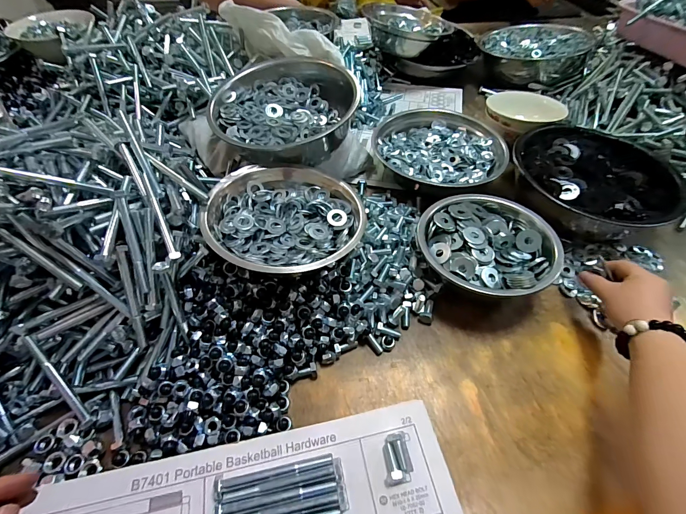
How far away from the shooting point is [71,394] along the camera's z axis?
330mm

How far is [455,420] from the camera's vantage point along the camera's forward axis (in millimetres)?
354

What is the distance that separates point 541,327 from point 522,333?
3.0cm

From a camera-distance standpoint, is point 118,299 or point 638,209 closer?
point 118,299

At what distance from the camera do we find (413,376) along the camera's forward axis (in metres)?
0.38

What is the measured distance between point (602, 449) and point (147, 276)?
1.653ft

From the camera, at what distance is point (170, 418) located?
0.33 meters

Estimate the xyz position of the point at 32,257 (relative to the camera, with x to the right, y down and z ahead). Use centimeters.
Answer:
(-29.8, 0.1, 31.9)

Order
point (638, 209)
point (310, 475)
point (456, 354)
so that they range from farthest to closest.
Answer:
1. point (638, 209)
2. point (456, 354)
3. point (310, 475)

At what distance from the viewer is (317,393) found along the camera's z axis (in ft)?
1.21

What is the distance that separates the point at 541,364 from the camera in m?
0.40

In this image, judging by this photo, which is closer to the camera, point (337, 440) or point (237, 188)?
point (337, 440)

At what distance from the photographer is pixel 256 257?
14.14 inches

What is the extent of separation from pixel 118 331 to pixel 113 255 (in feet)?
0.27

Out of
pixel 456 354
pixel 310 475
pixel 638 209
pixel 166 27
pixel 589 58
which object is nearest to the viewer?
pixel 310 475

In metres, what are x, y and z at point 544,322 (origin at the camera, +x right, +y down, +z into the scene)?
(0.262, 0.085, 0.430)

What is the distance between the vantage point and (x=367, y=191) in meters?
0.59

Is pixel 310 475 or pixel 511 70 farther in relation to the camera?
pixel 511 70

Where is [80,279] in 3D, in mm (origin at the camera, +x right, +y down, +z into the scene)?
(-262, 23, 332)

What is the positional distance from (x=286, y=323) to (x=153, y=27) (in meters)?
0.60

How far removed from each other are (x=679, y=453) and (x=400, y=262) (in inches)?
11.76

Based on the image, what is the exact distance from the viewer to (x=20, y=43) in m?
0.63

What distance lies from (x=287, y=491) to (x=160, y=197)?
323mm
